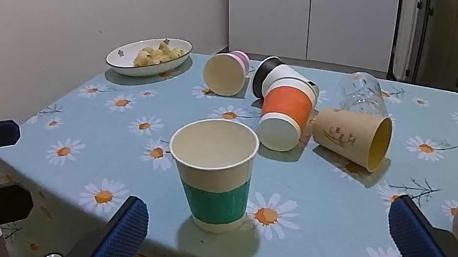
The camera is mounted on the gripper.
Were both items moved onto the same ray from the camera without changing their distances, which would be the occluder, the pink-banded cup located at [227, 71] or the brown paper cup located at [352, 137]?
the brown paper cup

After rotating the image a quarter turn to the left, would the brown paper cup located at [352, 137] sit below or above the green-banded paper cup located at [214, 173]?
above

If this photo were flipped top-to-bottom, would the orange-banded cup located at [284, 113] appear to the left or right of the green-banded paper cup located at [214, 173]?
right

In a camera coordinate system whose z axis points into the scene, would the brown paper cup located at [352, 137] sit at a lower z than the green-banded paper cup located at [214, 173]?
no

Which edge of the image, left or right, should be trimmed inward to remove the brown paper cup located at [352, 137] while keeping the pink-banded cup located at [227, 71]?
right

If the pink-banded cup located at [227, 71] and the green-banded paper cup located at [214, 173] were towed in a line straight toward the camera, would the green-banded paper cup located at [214, 173] be in front?
yes

